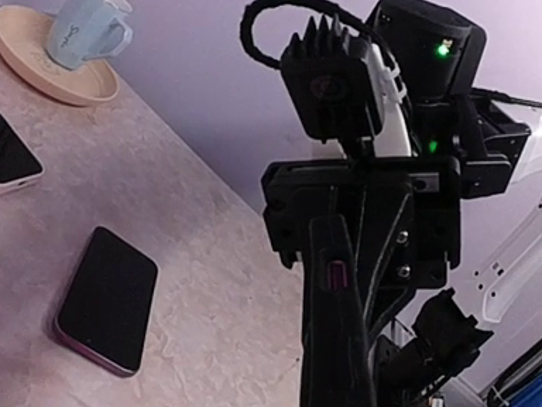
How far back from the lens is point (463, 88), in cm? 28.7 cm
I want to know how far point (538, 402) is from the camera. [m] 0.723 m
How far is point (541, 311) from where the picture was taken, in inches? 29.8 in
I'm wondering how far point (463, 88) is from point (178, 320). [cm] 30.4 cm
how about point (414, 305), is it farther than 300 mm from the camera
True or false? true
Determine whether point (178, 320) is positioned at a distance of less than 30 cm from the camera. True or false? false
